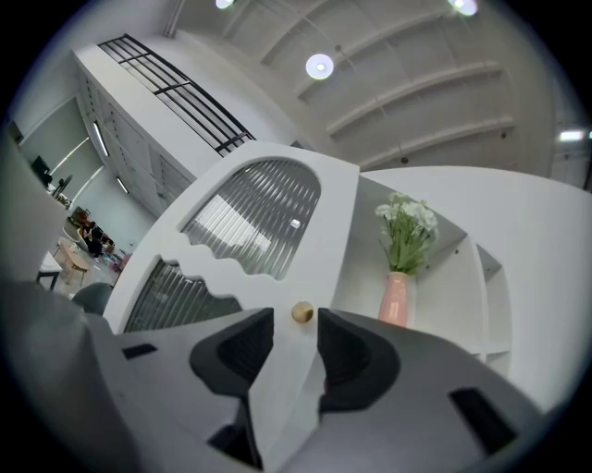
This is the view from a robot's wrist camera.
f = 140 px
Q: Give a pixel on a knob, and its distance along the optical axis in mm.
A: (302, 313), 118 mm
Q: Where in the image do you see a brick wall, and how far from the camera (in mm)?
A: I can't spot any brick wall.
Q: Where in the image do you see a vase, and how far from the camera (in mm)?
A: (393, 300), 227 mm
